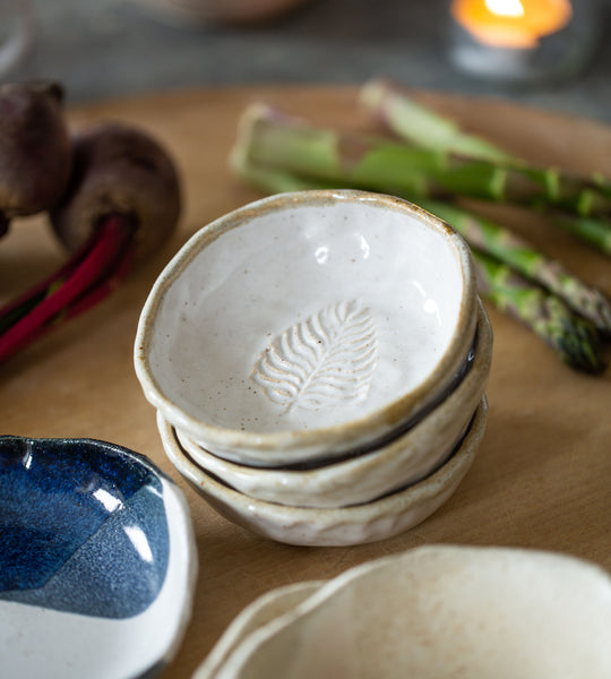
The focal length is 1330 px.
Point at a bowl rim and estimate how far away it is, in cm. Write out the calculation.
Pixel: (327, 433)
Opposite edges: (140, 383), (476, 294)
Size in pixels = √((476 − 140)² + (383 − 294)²) = 348 px
Physical size ≈ 8.2 cm
Depth = focal length × physical size ÷ size in pixels = 1330 × 8.2 ÷ 348 = 31.3 cm
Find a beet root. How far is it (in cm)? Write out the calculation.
Pixel: (119, 188)
Opposite edges: (51, 211), (178, 175)
Size in pixels = √((178 − 51)² + (211 − 175)²) = 132 px
Physical size ≈ 4.2 cm
Depth = focal length × physical size ÷ size in pixels = 1330 × 4.2 ÷ 132 = 42.3 cm
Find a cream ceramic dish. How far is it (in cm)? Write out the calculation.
Pixel: (308, 326)
Opposite edges: (142, 380), (471, 272)
Size in pixels = √((471 − 142)² + (380 − 272)²) = 346 px
Physical size ≈ 9.3 cm
Depth = focal length × physical size ÷ size in pixels = 1330 × 9.3 ÷ 346 = 35.7 cm
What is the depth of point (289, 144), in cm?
47.0
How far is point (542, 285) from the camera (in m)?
0.411
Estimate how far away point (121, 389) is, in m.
0.395
